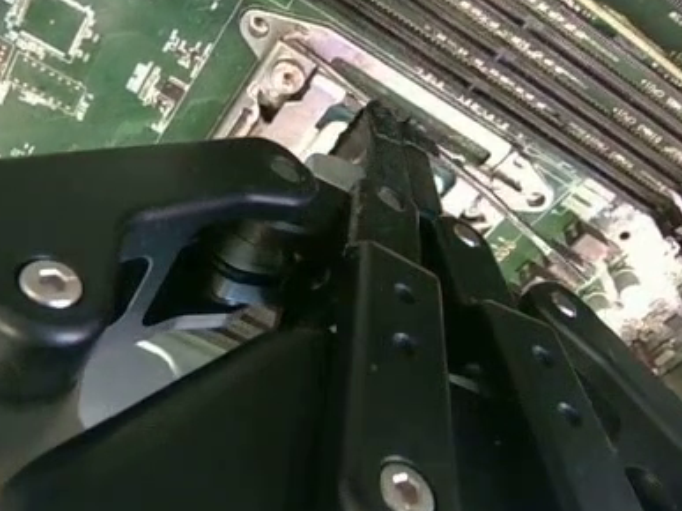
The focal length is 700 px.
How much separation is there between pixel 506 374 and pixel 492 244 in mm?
131

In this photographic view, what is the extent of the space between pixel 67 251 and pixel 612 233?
0.177 m

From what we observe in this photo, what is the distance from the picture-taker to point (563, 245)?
0.215 metres

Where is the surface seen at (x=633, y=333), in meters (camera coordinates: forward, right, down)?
(0.239, 0.099, 0.026)

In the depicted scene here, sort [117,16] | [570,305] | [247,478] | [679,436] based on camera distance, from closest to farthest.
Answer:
[247,478] → [679,436] → [570,305] → [117,16]

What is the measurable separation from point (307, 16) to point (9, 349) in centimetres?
12.9

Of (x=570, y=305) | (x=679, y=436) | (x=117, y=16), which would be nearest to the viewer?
(x=679, y=436)

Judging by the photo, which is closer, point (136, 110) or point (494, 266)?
point (494, 266)

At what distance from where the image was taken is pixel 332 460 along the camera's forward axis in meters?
0.067

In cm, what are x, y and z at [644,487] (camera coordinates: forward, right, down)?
(9.7, 4.1, 3.1)

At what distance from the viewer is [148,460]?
63 mm

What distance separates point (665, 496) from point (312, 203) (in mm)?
65

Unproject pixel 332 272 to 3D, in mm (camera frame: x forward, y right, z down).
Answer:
(104, -1, 2)

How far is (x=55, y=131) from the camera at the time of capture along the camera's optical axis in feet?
0.648

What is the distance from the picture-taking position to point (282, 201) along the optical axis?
0.104 m

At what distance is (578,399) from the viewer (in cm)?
8.9

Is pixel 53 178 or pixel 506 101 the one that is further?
pixel 506 101

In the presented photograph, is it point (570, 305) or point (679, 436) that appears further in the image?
point (570, 305)

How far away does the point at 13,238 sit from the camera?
72 mm

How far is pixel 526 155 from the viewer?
194 millimetres

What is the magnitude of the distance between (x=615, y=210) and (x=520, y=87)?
0.176ft

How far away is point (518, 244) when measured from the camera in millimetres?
216
